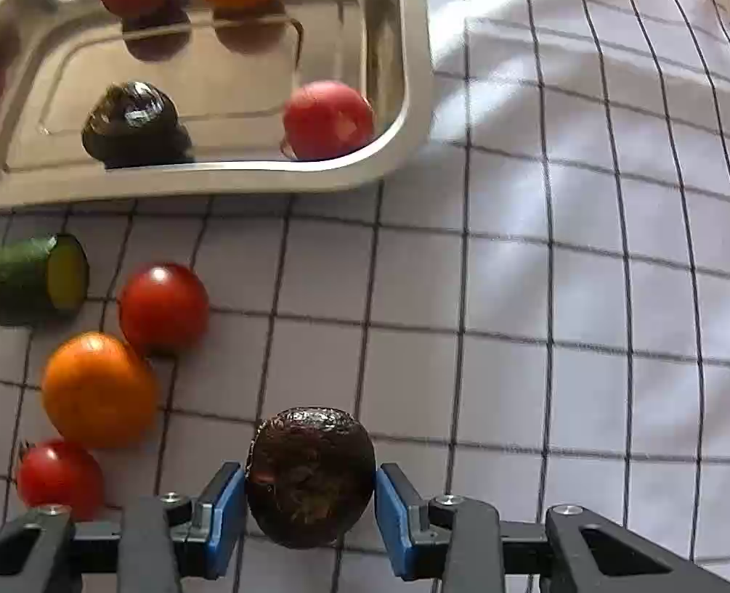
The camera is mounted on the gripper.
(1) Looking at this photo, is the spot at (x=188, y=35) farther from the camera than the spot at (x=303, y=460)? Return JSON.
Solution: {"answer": true}
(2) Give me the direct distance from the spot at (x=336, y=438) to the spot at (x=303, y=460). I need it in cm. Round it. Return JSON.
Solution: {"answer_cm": 1}
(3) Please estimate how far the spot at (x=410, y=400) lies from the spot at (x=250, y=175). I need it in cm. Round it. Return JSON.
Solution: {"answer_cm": 10}
